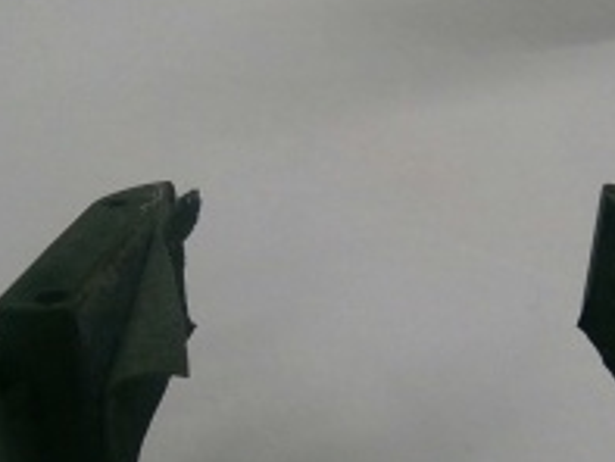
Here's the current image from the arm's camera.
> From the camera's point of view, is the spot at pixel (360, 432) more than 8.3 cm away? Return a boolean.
true
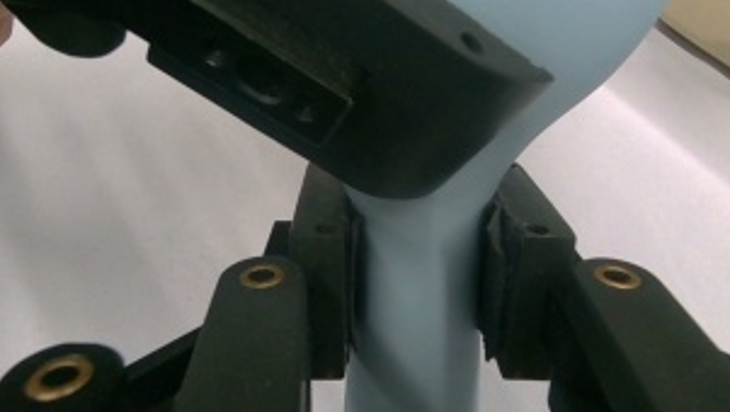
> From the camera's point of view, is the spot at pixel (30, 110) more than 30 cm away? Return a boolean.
false
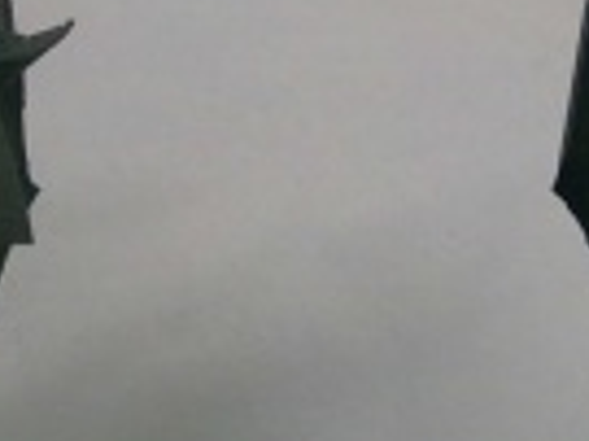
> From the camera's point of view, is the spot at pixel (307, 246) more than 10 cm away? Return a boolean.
true
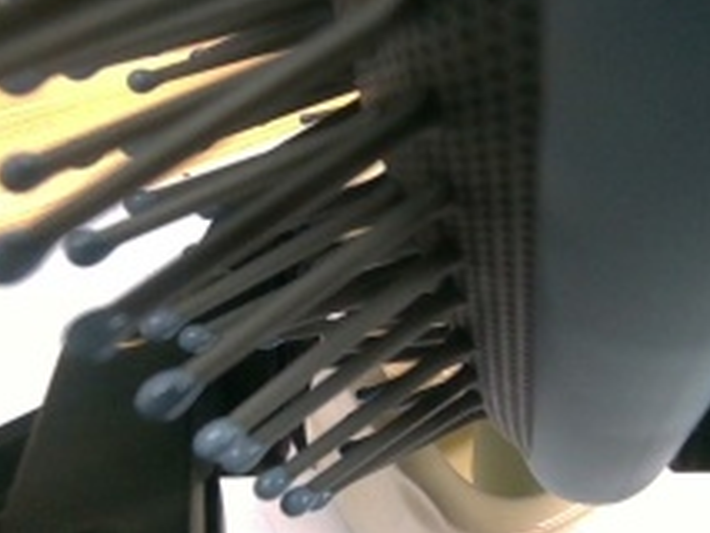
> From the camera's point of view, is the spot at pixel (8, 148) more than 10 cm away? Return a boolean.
true
